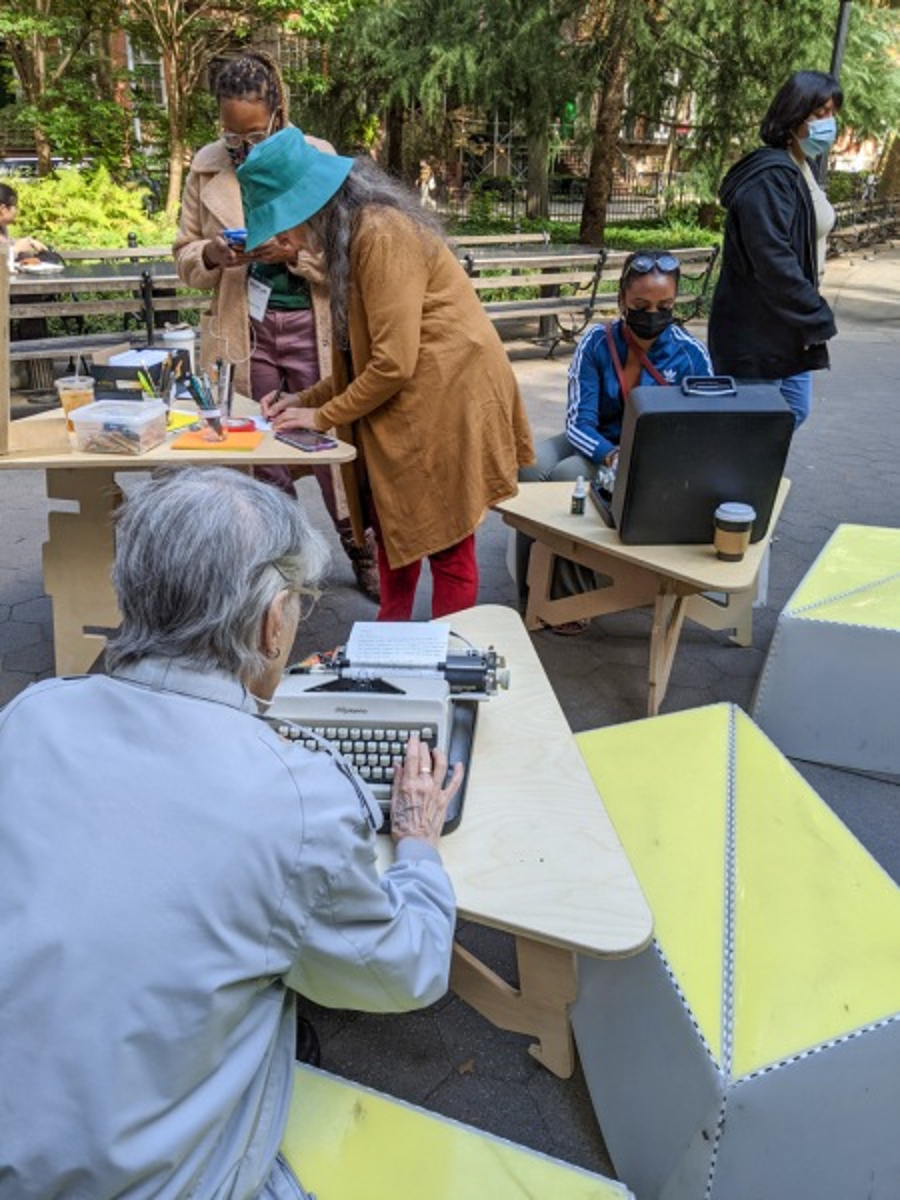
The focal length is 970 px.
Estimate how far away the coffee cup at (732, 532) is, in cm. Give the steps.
Opposite edges: (734, 502), (734, 562)
True span ~ 16.5 cm
Span in the image = 562 - 502 = 60 px
Depth = focal length * true span / span in the image = 970 * 16.5 / 60 = 266.8 cm
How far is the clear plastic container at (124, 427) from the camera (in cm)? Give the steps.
Opposite edges: (72, 427), (167, 426)
True span ~ 26.1 cm
Span in the image = sqrt((167 - 72)**2 + (427 - 426)**2) = 95 px
Depth = focal length * true span / span in the image = 970 * 26.1 / 95 = 266.5 cm
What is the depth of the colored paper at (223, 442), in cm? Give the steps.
Opposite edges: (174, 439), (262, 442)
True span ~ 25.0 cm
Span in the image = sqrt((262 - 174)**2 + (442 - 439)**2) = 88 px
Depth = focal length * true span / span in the image = 970 * 25.0 / 88 = 275.6 cm
